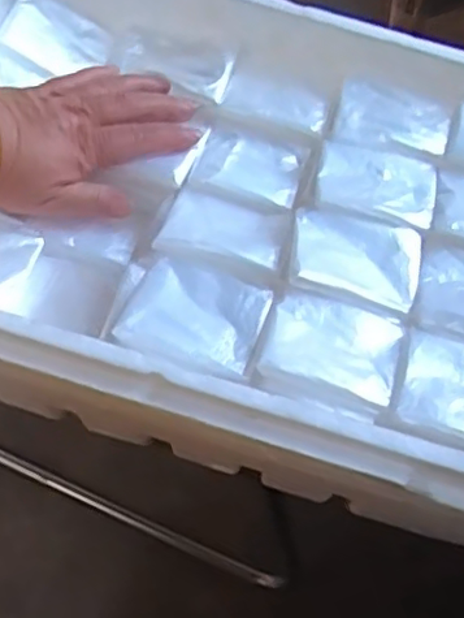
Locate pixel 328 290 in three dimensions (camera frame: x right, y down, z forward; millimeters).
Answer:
(58, -11, 436)

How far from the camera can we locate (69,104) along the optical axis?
0.480 meters

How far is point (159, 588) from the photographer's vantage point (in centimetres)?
85.5

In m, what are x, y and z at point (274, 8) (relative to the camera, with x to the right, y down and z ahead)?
(0.031, -0.213, 0.525)

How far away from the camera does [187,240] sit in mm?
462

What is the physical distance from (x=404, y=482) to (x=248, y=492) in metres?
0.530

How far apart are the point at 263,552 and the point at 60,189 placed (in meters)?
0.605

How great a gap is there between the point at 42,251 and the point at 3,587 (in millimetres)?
564

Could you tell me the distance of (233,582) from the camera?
84.5 centimetres

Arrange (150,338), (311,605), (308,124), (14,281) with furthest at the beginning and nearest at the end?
(311,605) → (308,124) → (14,281) → (150,338)

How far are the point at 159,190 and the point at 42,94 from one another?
96 millimetres

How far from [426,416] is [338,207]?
0.154 m

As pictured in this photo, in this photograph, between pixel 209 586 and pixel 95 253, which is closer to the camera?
pixel 95 253

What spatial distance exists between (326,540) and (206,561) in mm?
158

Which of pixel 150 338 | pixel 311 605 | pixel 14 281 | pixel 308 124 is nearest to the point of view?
pixel 150 338

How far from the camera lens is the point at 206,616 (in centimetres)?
83.7

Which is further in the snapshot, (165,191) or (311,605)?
(311,605)

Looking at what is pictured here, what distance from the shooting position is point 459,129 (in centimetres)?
51.6

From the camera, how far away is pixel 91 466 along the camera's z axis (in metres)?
0.886

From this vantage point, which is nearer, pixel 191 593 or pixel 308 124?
pixel 308 124

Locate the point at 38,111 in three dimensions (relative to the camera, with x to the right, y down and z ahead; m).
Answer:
(-0.121, -0.123, 0.464)

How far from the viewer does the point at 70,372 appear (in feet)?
1.314

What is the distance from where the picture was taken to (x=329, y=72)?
1.759ft
